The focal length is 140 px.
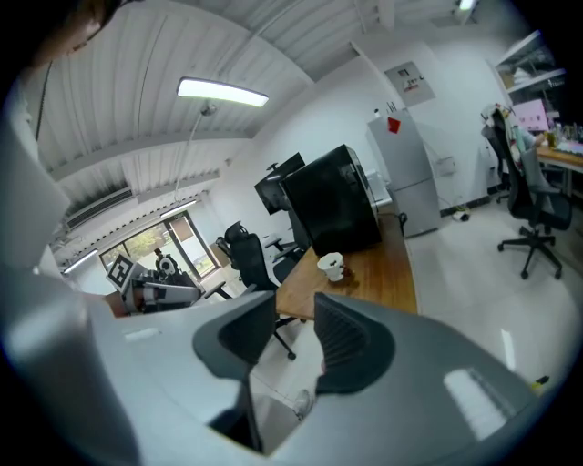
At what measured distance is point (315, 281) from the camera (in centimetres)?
60.0

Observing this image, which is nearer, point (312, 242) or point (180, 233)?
point (312, 242)

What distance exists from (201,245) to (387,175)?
5.67 meters

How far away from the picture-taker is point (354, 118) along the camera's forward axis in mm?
1590

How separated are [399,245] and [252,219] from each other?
11.567ft

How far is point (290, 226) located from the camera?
307.1 cm

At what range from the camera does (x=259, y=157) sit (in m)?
2.77

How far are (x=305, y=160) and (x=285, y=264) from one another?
5.842 ft

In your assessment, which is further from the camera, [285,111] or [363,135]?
[285,111]

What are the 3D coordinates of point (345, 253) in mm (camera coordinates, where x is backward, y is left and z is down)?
(-689, -277, 136)

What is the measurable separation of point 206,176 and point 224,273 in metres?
3.10

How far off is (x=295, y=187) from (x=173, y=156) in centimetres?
273.9

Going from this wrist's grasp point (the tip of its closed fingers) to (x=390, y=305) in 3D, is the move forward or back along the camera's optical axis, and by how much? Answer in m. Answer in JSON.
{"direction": "forward", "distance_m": 0.204}

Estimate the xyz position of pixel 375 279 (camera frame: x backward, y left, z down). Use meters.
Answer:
(-0.428, -0.294, 0.187)

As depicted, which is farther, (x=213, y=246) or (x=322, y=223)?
(x=213, y=246)

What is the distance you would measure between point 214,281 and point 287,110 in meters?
4.85

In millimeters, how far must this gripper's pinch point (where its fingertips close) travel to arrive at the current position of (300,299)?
497

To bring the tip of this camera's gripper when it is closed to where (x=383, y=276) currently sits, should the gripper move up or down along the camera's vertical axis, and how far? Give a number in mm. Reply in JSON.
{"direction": "down", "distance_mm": 121}

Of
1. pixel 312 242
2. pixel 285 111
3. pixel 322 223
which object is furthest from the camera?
pixel 285 111

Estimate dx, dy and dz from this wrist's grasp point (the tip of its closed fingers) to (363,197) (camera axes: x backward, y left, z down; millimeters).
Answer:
(-427, -301, -178)

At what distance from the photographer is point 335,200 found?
1.964 ft

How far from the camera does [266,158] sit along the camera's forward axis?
267.7 cm

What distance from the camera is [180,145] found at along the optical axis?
1619mm

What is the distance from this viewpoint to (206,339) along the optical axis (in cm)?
4.0

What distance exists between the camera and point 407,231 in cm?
149.7

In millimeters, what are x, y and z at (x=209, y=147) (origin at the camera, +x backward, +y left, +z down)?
(-2384, 1748, -1679)

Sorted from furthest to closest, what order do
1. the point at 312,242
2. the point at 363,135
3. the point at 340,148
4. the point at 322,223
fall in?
the point at 363,135 → the point at 312,242 → the point at 322,223 → the point at 340,148
